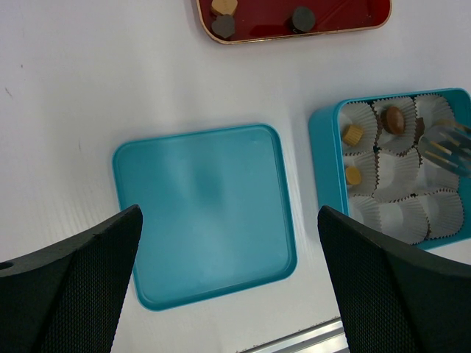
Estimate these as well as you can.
> Report the distance the chocolate seen at (393, 120) lies ahead of the fingertips along the gripper's heading.
7.9 in.
> Between the blue lid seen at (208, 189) and the red tray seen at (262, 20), which lies closer to the gripper fingers?
The blue lid.
> The blue box seen at (324, 132) within 4.4 in of the fingers' ends? Reply YES or NO.
NO.
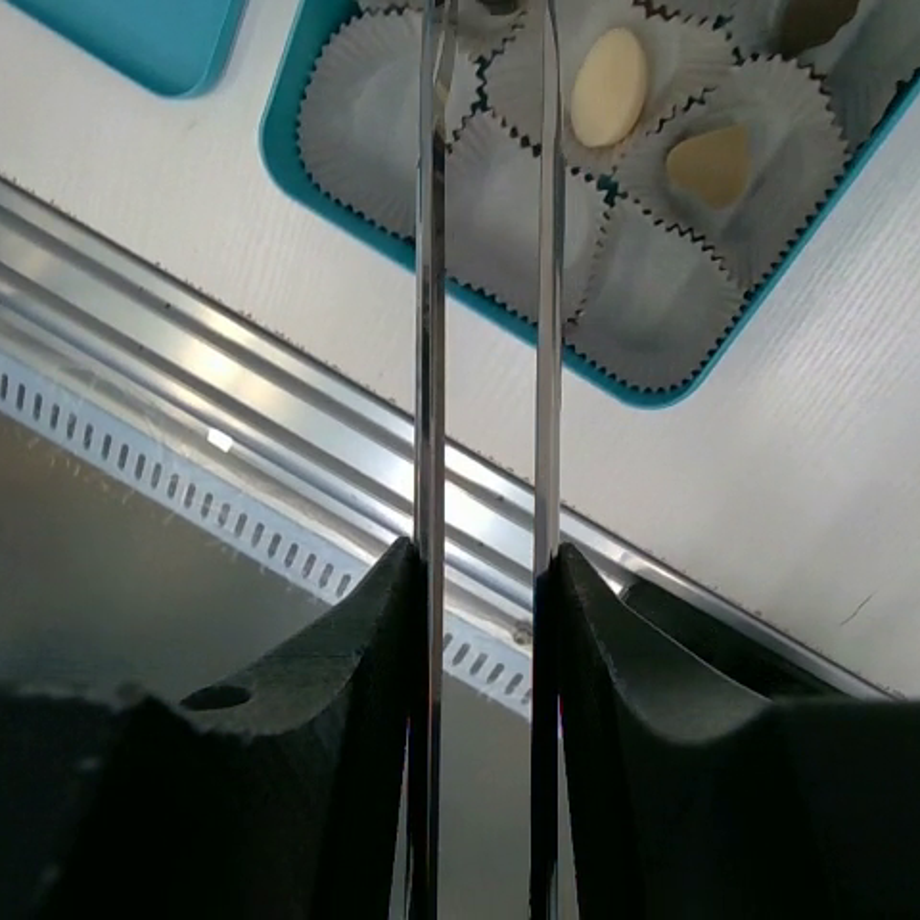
> Report the distance the tray seen at (296, 75) lies ahead of the fingertips along the gripper's heading.
7.7 in.
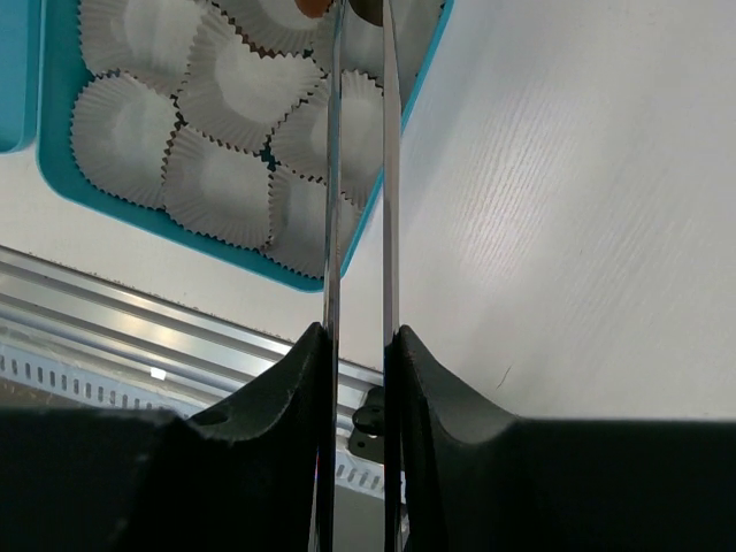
> Report the distance the blue lid lies ahead of the fingertips along the gripper's heading.
7.2 in.
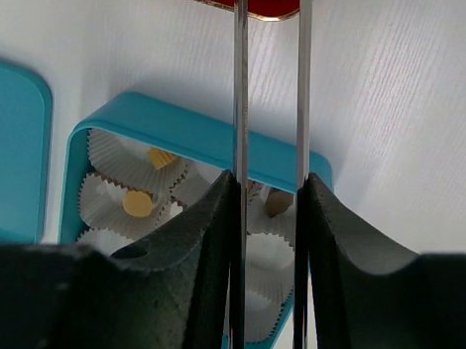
> Report the distance the teal box seen at (178, 131) lies ahead of the fingertips along the gripper's heading.
3.4 in.
